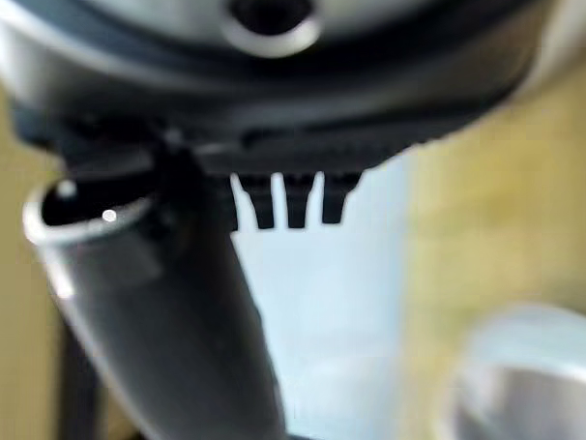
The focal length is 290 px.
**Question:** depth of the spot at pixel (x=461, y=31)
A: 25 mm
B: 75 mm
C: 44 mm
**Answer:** C: 44 mm

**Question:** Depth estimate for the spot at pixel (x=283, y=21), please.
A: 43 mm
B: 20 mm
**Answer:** A: 43 mm

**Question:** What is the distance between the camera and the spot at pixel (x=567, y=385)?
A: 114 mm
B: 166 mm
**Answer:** B: 166 mm

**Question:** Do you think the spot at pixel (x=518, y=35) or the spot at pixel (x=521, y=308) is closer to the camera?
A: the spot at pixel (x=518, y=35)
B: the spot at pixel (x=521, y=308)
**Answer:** A: the spot at pixel (x=518, y=35)

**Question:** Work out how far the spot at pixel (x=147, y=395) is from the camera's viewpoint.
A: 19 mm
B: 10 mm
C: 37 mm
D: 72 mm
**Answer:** D: 72 mm

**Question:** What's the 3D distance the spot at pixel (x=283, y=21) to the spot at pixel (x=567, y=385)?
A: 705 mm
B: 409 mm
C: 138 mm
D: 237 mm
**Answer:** D: 237 mm

